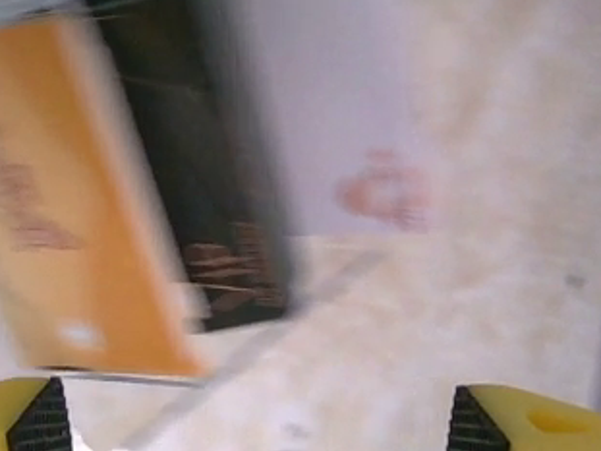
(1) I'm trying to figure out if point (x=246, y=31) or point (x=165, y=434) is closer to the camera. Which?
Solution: point (x=246, y=31)
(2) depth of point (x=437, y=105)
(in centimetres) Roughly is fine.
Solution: 37
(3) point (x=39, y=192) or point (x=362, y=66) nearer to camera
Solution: point (x=39, y=192)
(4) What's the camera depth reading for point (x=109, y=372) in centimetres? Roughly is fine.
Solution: 19
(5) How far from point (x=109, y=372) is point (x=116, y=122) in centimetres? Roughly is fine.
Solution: 7
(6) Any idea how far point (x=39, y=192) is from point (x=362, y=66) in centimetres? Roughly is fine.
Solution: 8
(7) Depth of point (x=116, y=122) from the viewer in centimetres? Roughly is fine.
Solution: 15
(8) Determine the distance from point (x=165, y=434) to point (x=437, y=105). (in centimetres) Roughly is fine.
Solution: 20
